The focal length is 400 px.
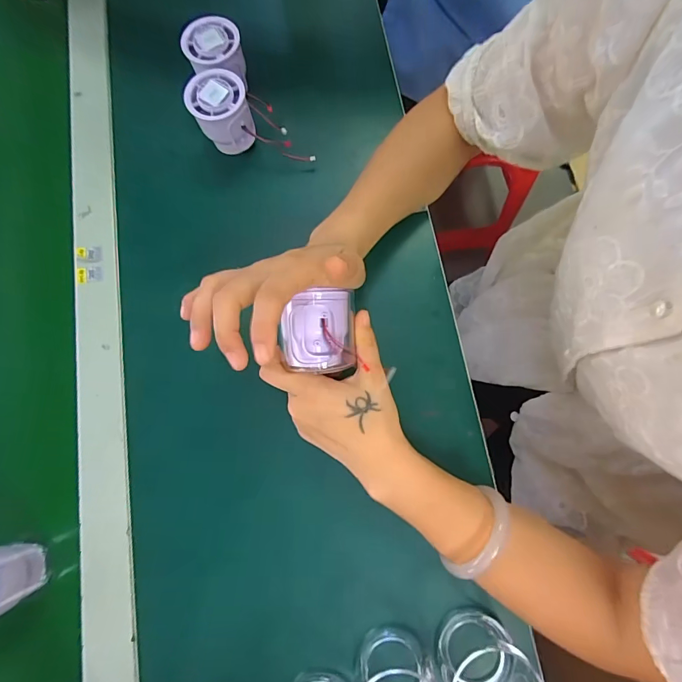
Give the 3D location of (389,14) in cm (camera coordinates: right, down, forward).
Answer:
(6.9, -46.4, 56.0)

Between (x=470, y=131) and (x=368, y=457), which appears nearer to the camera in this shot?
(x=368, y=457)

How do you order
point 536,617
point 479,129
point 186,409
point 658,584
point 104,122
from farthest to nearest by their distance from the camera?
point 104,122 > point 186,409 > point 479,129 > point 536,617 > point 658,584

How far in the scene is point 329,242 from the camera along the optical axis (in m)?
0.282

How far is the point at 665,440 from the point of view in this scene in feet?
0.738

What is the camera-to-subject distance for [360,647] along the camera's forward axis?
306mm

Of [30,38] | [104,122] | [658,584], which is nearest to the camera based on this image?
[658,584]

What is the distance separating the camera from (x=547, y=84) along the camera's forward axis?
0.266 meters

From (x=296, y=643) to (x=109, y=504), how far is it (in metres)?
0.184

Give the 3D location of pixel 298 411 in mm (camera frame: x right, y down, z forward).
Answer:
(-30, 51, 289)

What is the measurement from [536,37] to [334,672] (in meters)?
0.467

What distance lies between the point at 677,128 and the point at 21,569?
51.8 centimetres

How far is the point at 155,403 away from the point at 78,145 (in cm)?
27.9

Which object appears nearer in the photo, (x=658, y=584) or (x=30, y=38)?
(x=658, y=584)

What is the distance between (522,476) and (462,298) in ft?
0.784

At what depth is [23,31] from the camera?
20.24 inches

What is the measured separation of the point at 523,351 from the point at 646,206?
0.791 ft

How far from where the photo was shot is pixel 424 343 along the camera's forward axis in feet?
1.159

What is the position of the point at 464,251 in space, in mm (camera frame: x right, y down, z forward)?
(342, -247, 1097)

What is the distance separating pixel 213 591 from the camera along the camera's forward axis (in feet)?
1.028

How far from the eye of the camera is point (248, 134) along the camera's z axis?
37.7cm

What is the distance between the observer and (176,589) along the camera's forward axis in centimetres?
31.2

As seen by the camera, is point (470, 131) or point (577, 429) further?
point (577, 429)
